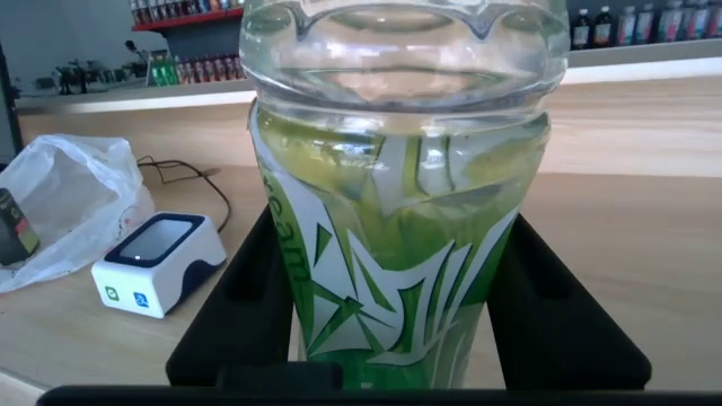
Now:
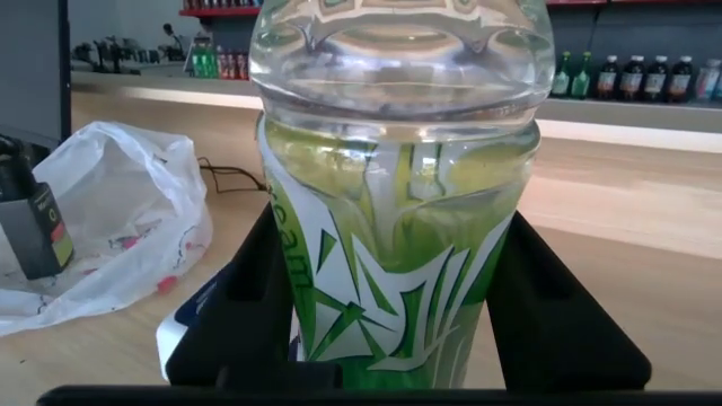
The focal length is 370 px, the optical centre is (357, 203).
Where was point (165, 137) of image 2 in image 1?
[101, 140]
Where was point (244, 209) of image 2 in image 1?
[186, 192]
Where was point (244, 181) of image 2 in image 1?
[185, 171]
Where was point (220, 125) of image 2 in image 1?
[159, 127]
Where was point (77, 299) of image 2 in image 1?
[39, 267]
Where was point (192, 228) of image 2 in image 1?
[129, 208]
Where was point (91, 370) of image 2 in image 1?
[54, 312]
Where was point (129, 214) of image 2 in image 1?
[84, 210]
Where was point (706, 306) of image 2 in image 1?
[522, 207]
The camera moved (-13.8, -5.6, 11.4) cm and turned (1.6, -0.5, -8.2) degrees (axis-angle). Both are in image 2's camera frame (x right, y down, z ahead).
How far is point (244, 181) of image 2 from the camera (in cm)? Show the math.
Match in image 1: (185, 171)
Lens distortion: small
Without the rotation = (185, 171) rotated by (-1.6, 0.5, 8.2) degrees = (195, 158)
Parallax in x = 195 − 244 = -49 px
Pixels from centre = 195 − 357 = -162 px
Depth = (focal length × move right − pixels from centre × move ahead) ÷ parallax = (370 × (-13.8) − (-162) × 11.4) ÷ (-49) = (-5106 − (-1846.8)) ÷ (-49) = -3259.2 ÷ (-49) = 66.5 cm
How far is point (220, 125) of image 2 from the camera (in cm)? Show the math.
Match in image 1: (159, 127)
Lens distortion: small
Without the rotation = (159, 127) rotated by (-1.6, 0.5, 8.2) degrees = (176, 111)
Parallax in x = 176 − 220 = -44 px
Pixels from centre = 176 − 357 = -181 px
Depth = (focal length × move right − pixels from centre × move ahead) ÷ parallax = (370 × (-13.8) − (-181) × 11.4) ÷ (-44) = (-5106 − (-2063.4)) ÷ (-44) = -3042.6 ÷ (-44) = 69.1 cm
